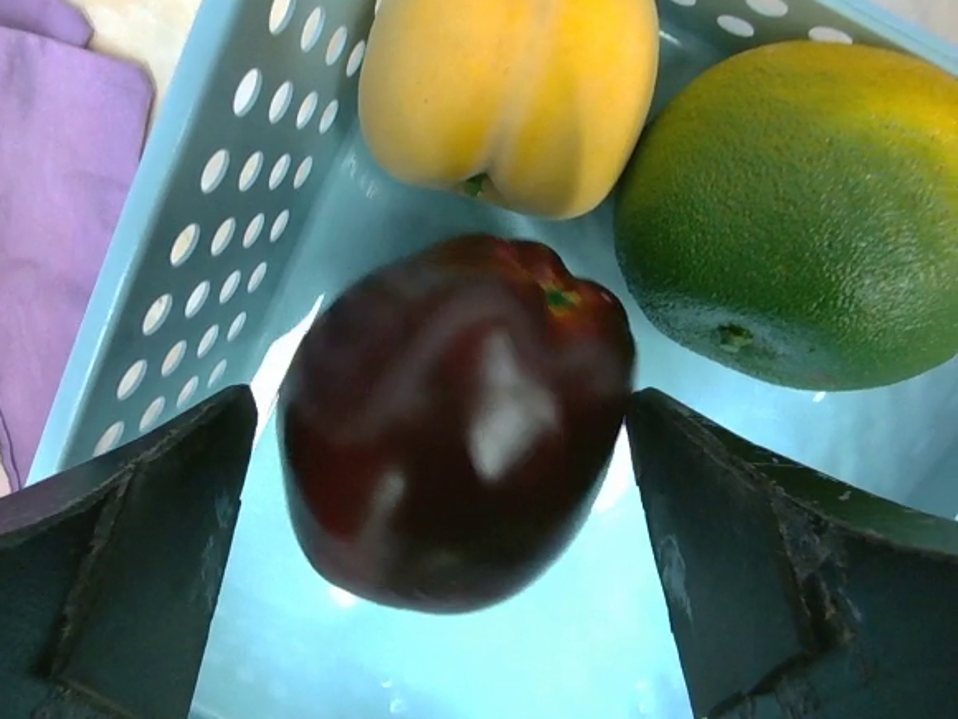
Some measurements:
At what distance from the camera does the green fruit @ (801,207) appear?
10.9 cm.
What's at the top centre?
It's a yellow-orange, ribbed item that looks like a fruit or pepper.
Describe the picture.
A gripper's dark fingers are on either side of a shiny dark red item in a light blue basket, with a yellow-orange item and a green one nearby.
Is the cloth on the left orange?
No, the cloth on the left is purple.
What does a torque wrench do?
It tightens a bolt or nut to a set torque.
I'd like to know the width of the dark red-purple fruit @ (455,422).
7.0 cm.
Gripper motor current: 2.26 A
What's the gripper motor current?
2.26 A
